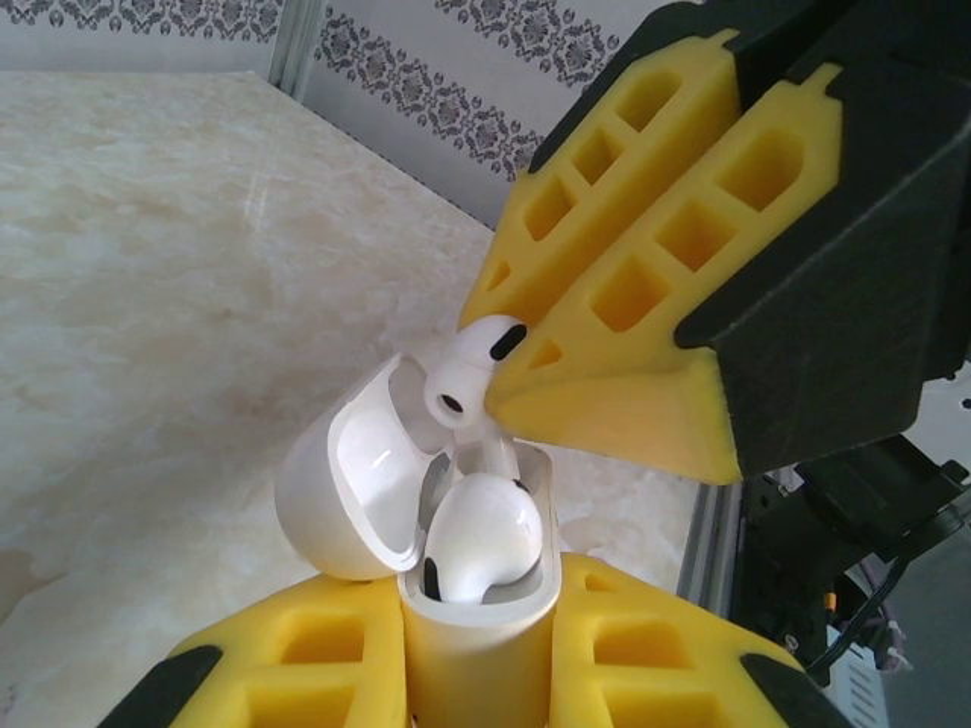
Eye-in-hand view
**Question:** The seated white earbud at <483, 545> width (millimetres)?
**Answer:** 15 mm, roughly.

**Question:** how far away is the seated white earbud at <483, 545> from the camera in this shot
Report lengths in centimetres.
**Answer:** The seated white earbud at <483, 545> sits about 7 cm away.

